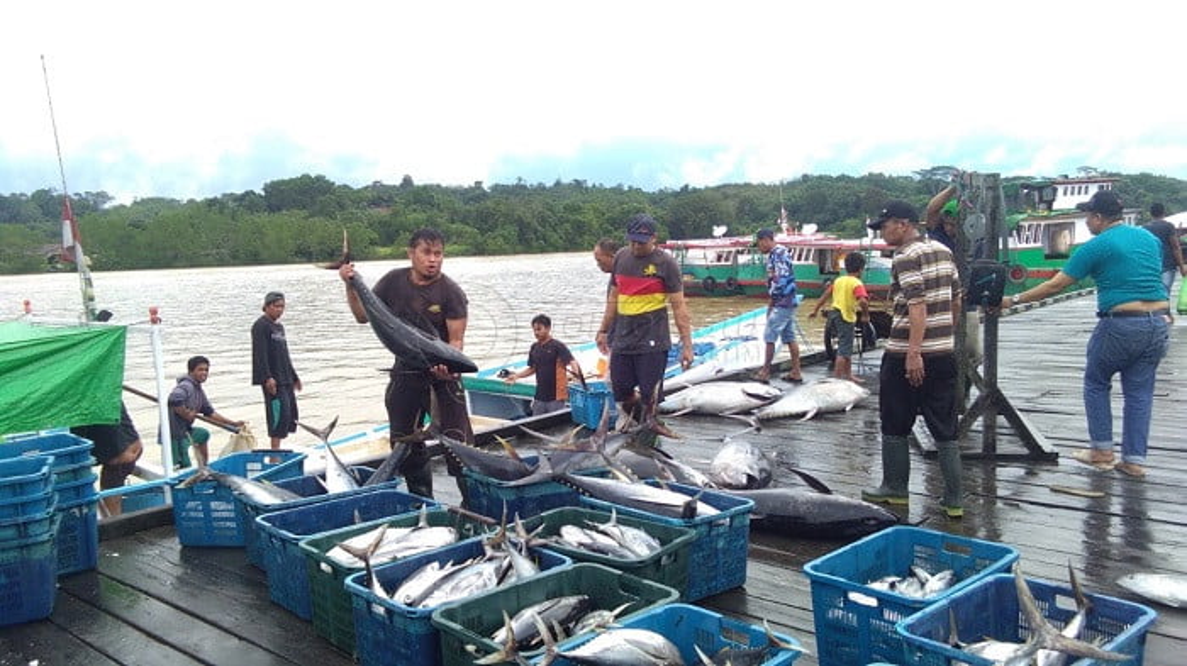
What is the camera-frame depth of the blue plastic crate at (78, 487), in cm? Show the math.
Opposite edges: (55, 490), (95, 482)
Actual size across the view ≈ 21.1 cm
Size in pixels = sqrt((95 - 55)^2 + (490 - 482)^2) = 41 px
Focal length ≈ 860 px
Depth = focal length * actual size / size in pixels = 860 * 21.1 / 41 = 442.6 cm
